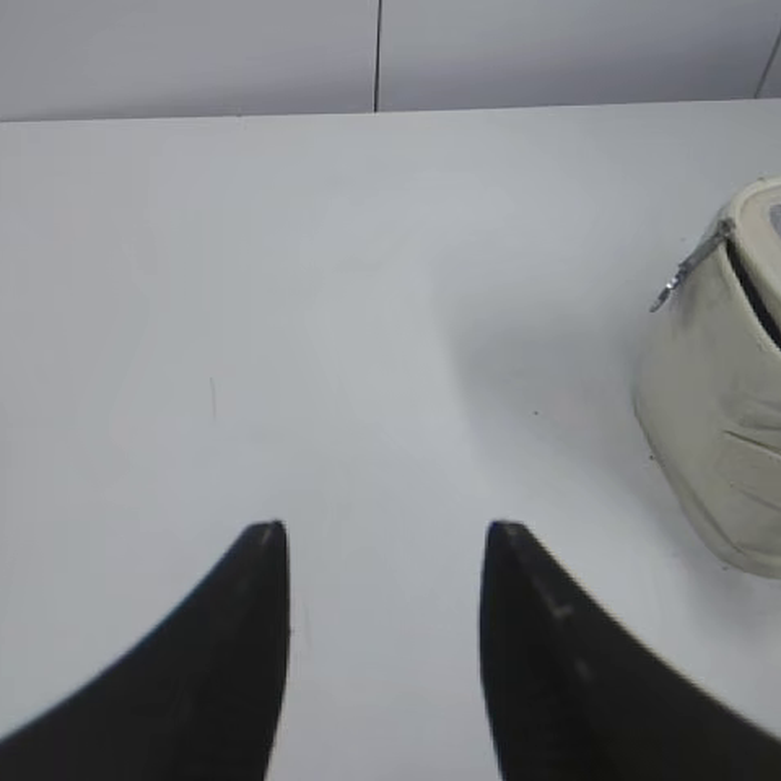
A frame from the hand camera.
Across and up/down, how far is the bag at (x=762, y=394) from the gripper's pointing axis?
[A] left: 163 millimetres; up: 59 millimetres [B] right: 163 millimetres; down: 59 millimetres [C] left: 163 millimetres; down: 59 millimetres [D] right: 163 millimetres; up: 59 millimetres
B
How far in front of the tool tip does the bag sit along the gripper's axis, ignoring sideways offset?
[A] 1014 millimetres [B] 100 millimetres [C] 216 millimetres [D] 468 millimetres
C
